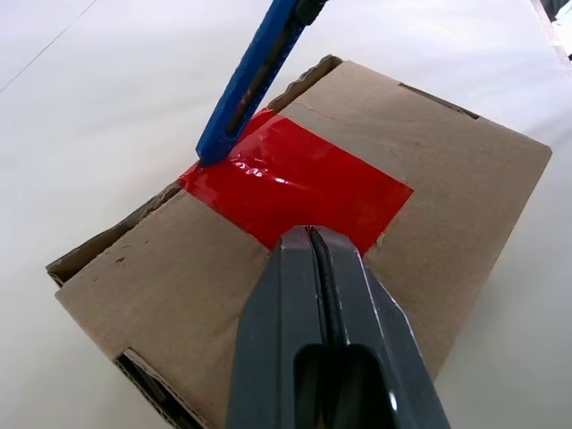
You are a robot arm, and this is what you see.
true distance the surface at column 475, row 254 to the surface at column 396, row 276 = 1.0 in
true distance the surface at column 400, row 293 to the surface at column 183, row 406 = 2.5 in
true distance the surface at column 377, row 189 to the surface at column 431, row 225 = 0.8 in
the surface at column 377, row 189 observed depth = 4.7 in
the surface at column 438, row 190 vs the surface at column 183, row 406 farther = the surface at column 438, row 190
the surface at column 400, row 293 z-depth = 4.0 in
distance camera to the surface at column 431, row 225 = 4.4 in
sensor-to-surface at column 475, row 254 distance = 4.2 in
